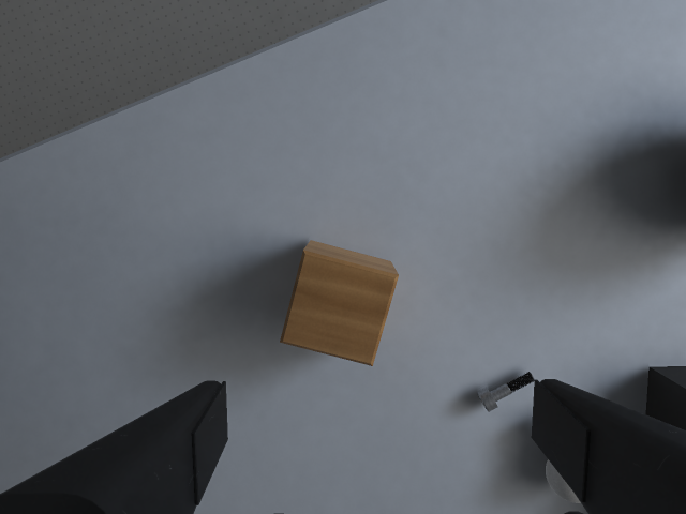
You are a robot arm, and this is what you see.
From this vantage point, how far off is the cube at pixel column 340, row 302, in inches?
6.9 inches
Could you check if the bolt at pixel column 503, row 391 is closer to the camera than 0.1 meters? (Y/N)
N
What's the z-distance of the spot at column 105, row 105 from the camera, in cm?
86.5 centimeters
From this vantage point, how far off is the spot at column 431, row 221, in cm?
20.5 centimeters
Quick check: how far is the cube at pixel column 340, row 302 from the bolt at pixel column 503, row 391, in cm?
8.9 centimeters
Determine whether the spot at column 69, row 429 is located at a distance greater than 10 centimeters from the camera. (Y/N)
Y
